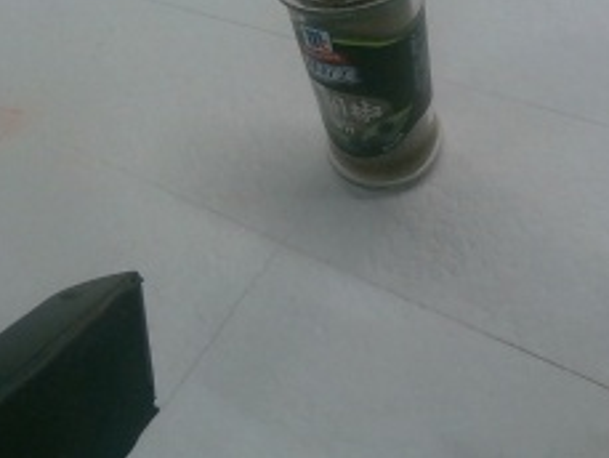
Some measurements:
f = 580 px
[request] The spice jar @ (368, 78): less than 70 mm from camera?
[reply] no
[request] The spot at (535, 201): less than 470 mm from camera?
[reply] yes
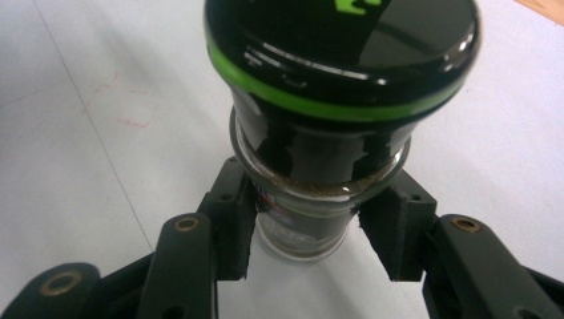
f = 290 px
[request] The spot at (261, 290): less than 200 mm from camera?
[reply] yes
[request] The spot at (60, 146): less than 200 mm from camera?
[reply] yes
